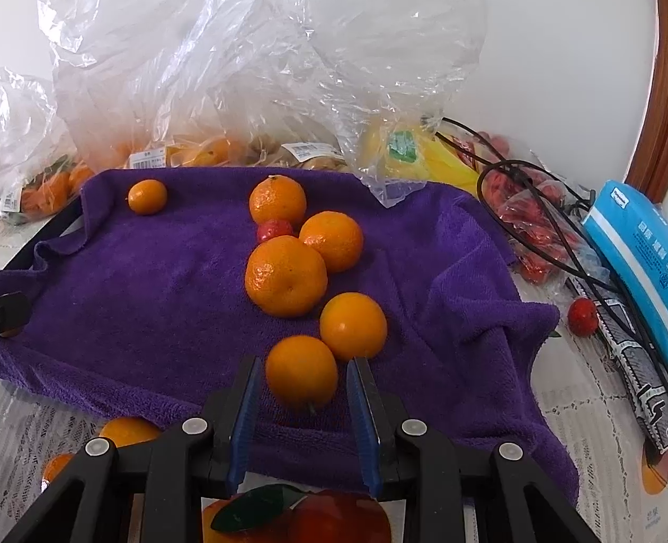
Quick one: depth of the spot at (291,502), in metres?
0.109 metres
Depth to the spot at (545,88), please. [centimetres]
29.3 centimetres
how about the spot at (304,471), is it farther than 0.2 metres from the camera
no
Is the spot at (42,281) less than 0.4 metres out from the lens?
yes
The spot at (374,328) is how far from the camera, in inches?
5.8 inches
